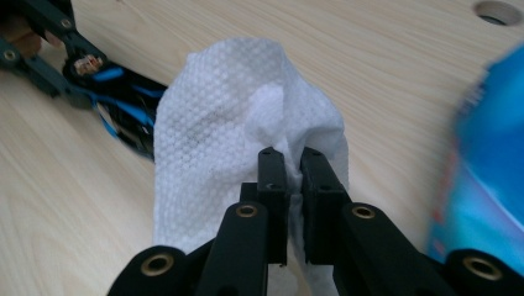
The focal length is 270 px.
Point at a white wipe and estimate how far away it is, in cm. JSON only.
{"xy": [241, 106], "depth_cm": 12.1}
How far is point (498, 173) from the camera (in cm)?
13.0
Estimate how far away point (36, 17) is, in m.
0.181
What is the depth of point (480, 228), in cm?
11.9
